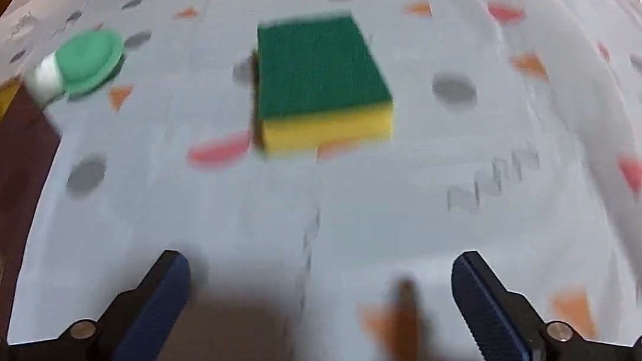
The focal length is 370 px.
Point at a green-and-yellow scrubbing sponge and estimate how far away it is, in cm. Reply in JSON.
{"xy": [323, 92], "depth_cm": 19.0}
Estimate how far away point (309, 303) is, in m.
0.14
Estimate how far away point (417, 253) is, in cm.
15.4
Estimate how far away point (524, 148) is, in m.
0.19
